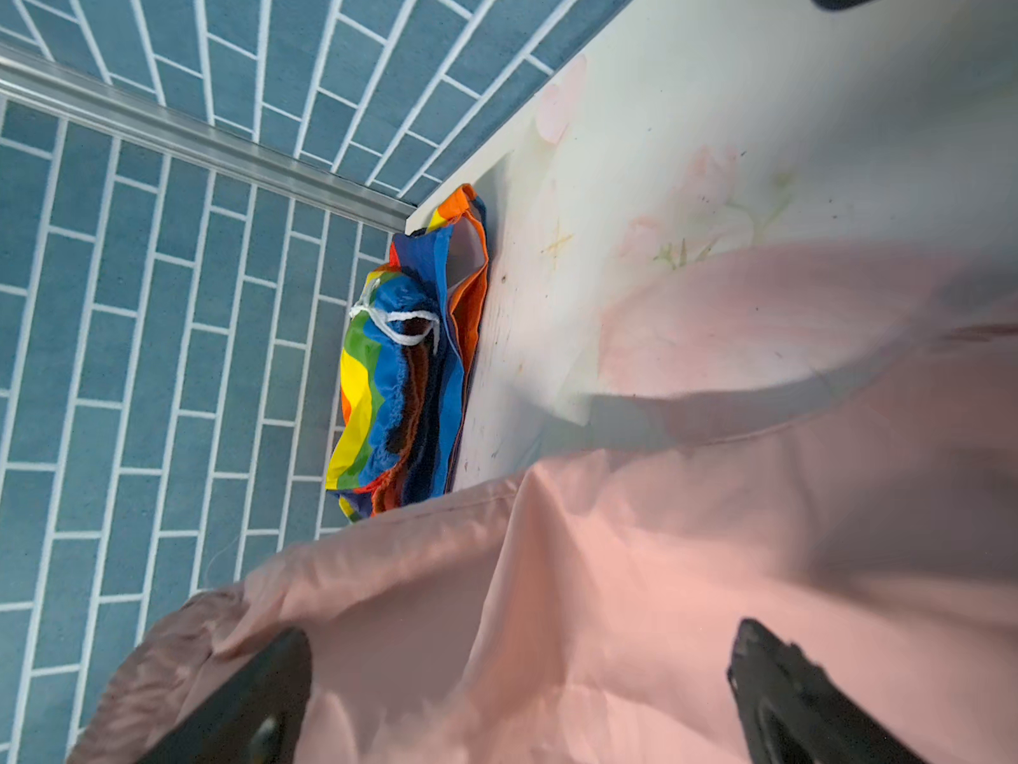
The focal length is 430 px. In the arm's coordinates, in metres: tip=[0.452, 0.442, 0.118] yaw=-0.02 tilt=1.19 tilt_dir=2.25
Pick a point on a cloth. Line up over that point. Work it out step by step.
Cloth: at (908, 465)
Going straight down, the gripper lands at: (754, 610)
Offset right in the image ≈ 0.049 m
Offset up in the image ≈ 0.038 m
Image right, in the arm's axes = (cos(yaw), sin(yaw)) = (cos(-0.02), sin(-0.02)) = (1.000, -0.020)
Image up, in the arm's axes = (-sin(yaw), cos(yaw)) = (0.020, 1.000)
Move = offset right · image right + offset up · image up = 0.049 · (1.000, -0.020) + 0.038 · (0.020, 1.000) = (0.050, 0.037) m
Goal = tip + move = (0.452, 0.442) + (0.050, 0.037) = (0.502, 0.479) m
Length of the move = √(0.050² + 0.037²) = 0.062 m
Lined up before moving (within 0.02 m)? 0.062 ≥ 0.02, so no
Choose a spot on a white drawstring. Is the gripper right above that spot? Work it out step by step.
White drawstring: at (361, 306)
Going straight down, the gripper lands at: (754, 610)
Offset right in the image ≈ -0.255 m
Offset up in the image ≈ 0.204 m
Image right, in the arm's axes = (cos(yaw), sin(yaw)) = (cos(-0.02), sin(-0.02)) = (1.000, -0.020)
Image up, in the arm's axes = (-sin(yaw), cos(yaw)) = (0.020, 1.000)
Move = offset right · image right + offset up · image up = -0.255 · (1.000, -0.020) + 0.204 · (0.020, 1.000) = (-0.251, 0.209) m
Goal = tip + move = (0.452, 0.442) + (-0.251, 0.209) = (0.201, 0.651) m
Length of the move = √((-0.251)² + 0.209²) = 0.327 m
Lined up (within 0.02 m)? 0.327 ≥ 0.02, so no
